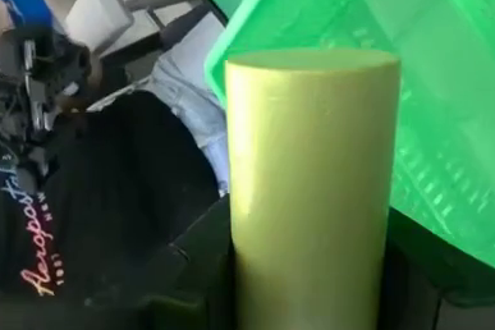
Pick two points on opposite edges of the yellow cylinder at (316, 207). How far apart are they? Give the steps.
Actual size ≈ 2.9 cm
Endpoints: (230, 207), (388, 207)
Apparent size = 388 - 230 = 158 px
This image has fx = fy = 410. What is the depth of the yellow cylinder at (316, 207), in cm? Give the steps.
Depth = focal length * actual size / apparent size = 410 * 2.9 / 158 = 7.5 cm
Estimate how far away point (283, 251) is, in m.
0.072
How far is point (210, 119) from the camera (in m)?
0.738
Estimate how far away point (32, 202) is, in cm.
58.9
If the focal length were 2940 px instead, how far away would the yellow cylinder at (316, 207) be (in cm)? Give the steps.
Depth = focal length * actual size / apparent size = 2940 * 2.9 / 158 = 54.0 cm
